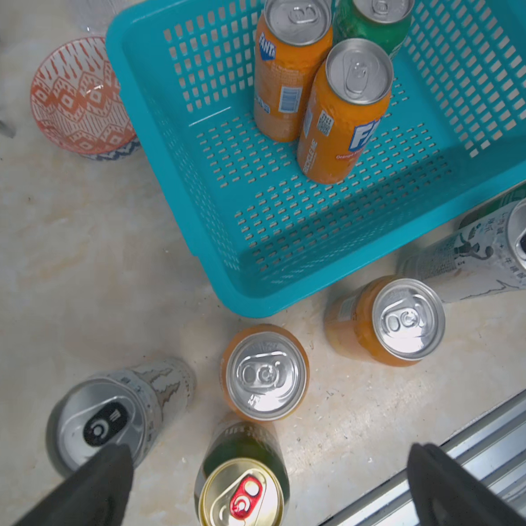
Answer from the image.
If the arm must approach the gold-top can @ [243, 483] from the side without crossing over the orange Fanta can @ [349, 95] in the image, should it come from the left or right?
left
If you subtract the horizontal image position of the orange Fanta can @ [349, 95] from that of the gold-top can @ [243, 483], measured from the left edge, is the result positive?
no
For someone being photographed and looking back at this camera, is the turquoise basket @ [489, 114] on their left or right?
left
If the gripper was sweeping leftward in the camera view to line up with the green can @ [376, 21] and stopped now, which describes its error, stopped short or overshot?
overshot
